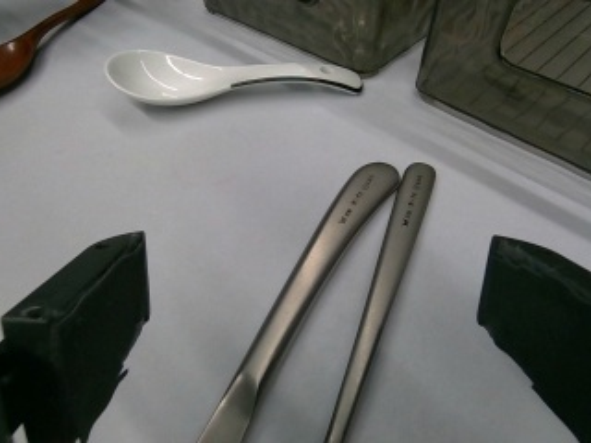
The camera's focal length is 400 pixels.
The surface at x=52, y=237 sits 16.5 cm from the camera.
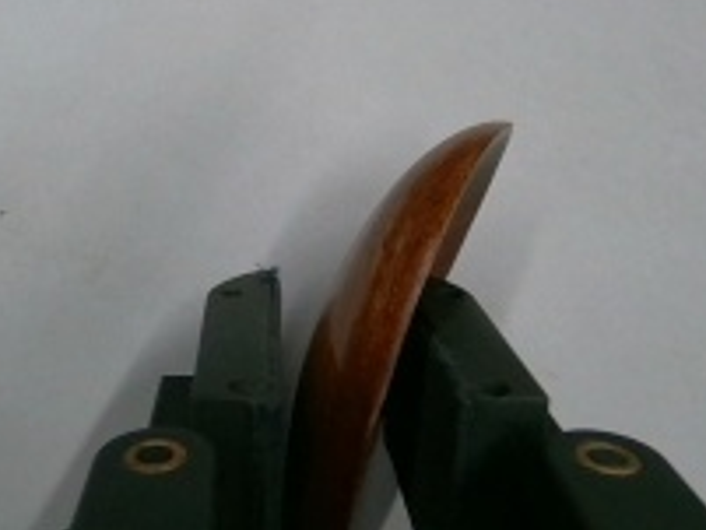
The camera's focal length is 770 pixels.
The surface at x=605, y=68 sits 15.0 cm from the camera.
